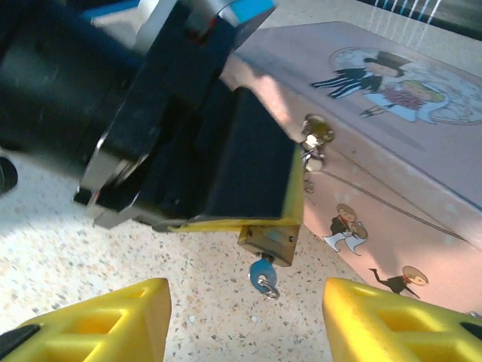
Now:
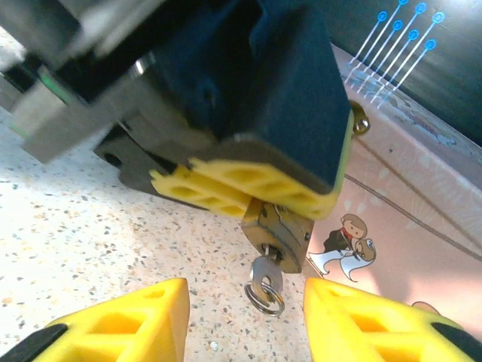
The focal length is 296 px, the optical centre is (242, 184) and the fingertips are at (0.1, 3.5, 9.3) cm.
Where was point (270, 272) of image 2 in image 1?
[265, 270]
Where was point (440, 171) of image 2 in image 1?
[392, 164]
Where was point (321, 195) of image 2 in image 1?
[278, 220]
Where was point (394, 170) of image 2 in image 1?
[360, 166]
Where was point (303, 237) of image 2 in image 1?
[287, 241]
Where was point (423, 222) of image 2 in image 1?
[392, 204]
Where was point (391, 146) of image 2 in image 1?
[352, 148]
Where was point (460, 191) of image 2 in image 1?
[410, 178]
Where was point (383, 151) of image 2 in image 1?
[349, 152]
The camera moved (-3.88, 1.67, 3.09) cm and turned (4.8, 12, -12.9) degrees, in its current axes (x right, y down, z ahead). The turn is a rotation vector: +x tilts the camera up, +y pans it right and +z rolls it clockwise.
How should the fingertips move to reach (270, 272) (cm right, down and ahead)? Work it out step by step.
Match in image 1: (265, 270)
Lens distortion: small
Without the rotation = (265, 270) rotated by (-4.8, -12, 12.9) degrees = (179, 295)
Disparity in x = 179 - 270 = -91 px
Pixels from centre = 179 - 242 = -63 px
Depth = (focal length * move right - pixels from centre * move ahead) / disparity = (296 * (-3.88) - (-63) * 3.09) / (-91) = (-1148.48 - (-194.67)) / (-91) = -953.81 / (-91) = 10.5 cm
Right of the camera = (x - centre x) * depth / focal length = (270 - 242) * 10.5 / 296 = 1.0 cm
Down from the camera = (y - centre y) * depth / focal length = (272 - 184) * 10.5 / 296 = 3.1 cm
From the fingertips = (right, down, depth) - fingertips = (1.0, 3.1, 10.5) - (0.1, 3.5, 9.3) = (0.9, -0.4, 1.2) cm
Would the fingertips close on that exact spot? maybe
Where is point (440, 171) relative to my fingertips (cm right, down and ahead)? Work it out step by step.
Match in image 1: (392, 164)
Lens distortion: small
Without the rotation = (392, 164) rotated by (-4.8, -12, 12.9) degrees = (319, 214)
Disparity in x = 319 - 440 = -121 px
Pixels from centre = 319 - 242 = 77 px
Depth = (focal length * move right - pixels from centre * move ahead) / disparity = (296 * (-3.88) - 77 * 3.09) / (-121) = (-1148.48 - 237.93) / (-121) = -1386.41 / (-121) = 11.5 cm
Right of the camera = (x - centre x) * depth / focal length = (440 - 242) * 11.5 / 296 = 7.7 cm
Down from the camera = (y - centre y) * depth / focal length = (171 - 184) * 11.5 / 296 = -0.5 cm
From the fingertips = (right, down, depth) - fingertips = (7.7, -0.5, 11.5) - (0.1, 3.5, 9.3) = (7.6, -4.0, 2.2) cm
Would the fingertips close on that exact spot? no
